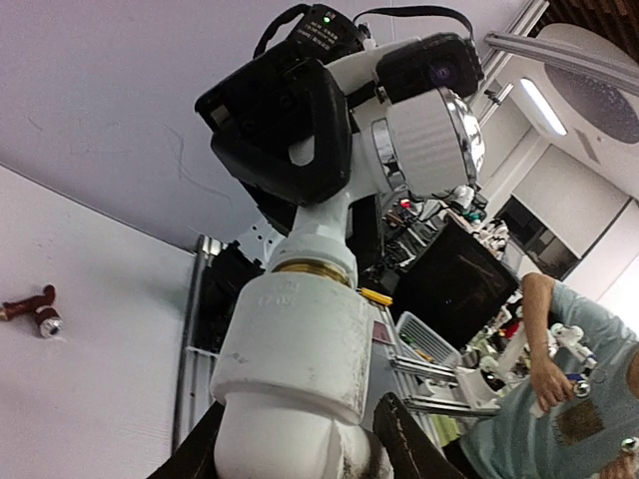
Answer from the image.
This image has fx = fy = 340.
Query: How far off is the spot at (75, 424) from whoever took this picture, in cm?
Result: Roughly 31.4 centimeters.
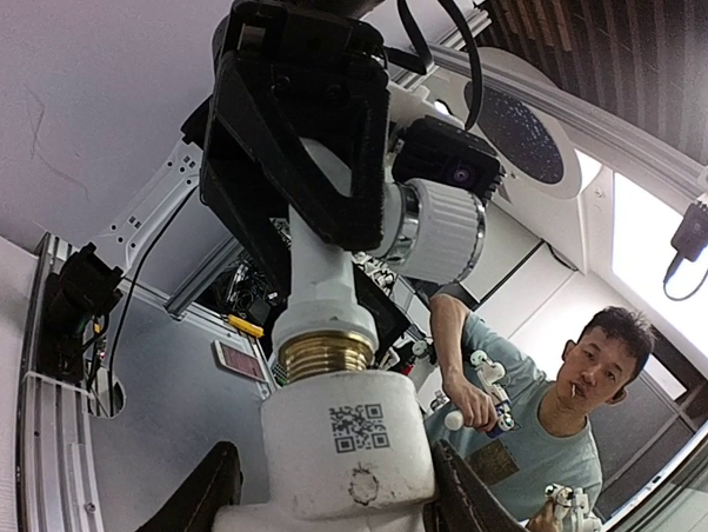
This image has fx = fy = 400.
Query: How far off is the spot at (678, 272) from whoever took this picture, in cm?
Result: Roughly 28.9 centimeters.
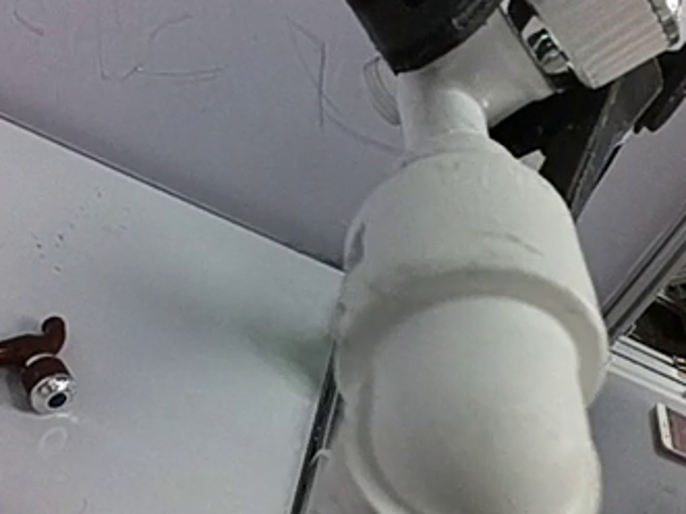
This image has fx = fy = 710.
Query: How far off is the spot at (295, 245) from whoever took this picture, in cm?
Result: Roughly 79.8 centimeters.
